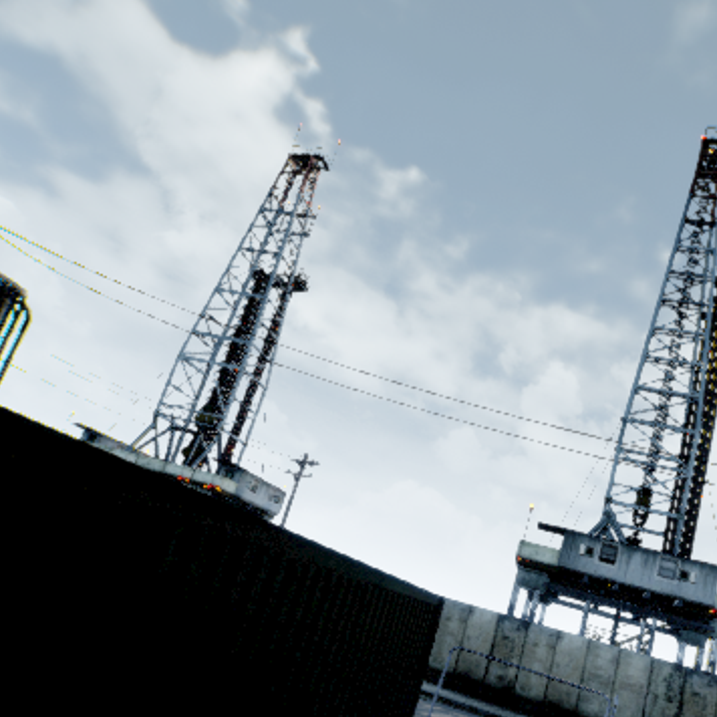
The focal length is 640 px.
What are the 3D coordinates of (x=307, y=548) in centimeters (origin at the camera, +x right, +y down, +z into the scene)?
(-44, 165, 543)

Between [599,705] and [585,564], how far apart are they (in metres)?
6.80

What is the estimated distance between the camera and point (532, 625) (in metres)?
24.3

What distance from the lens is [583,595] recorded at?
93.6ft

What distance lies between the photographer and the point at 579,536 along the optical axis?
28.5m

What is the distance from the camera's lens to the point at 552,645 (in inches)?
935

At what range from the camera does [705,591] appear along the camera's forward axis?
84.8 ft

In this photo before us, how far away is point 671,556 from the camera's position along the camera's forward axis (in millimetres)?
26887

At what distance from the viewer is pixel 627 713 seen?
71.9 feet

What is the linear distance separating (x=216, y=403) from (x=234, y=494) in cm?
1246

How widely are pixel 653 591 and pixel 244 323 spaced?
38.8 meters

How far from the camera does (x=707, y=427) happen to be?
33.6 meters

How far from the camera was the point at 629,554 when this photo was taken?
27.5 meters

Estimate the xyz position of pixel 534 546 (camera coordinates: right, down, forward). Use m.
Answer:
(8.33, 8.99, 28.95)

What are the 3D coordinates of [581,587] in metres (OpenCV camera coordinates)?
(11.44, 11.83, 31.00)
